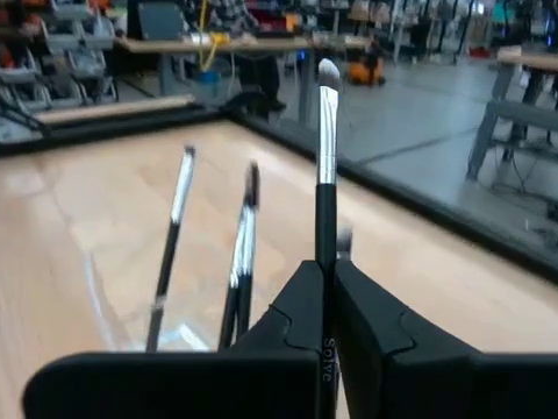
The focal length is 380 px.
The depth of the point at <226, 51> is 2.202 m.
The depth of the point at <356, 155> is 2.785 m.
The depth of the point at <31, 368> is 0.225 m.
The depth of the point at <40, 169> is 0.452 m.
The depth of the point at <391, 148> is 2.944 m.
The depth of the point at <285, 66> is 4.241 m.
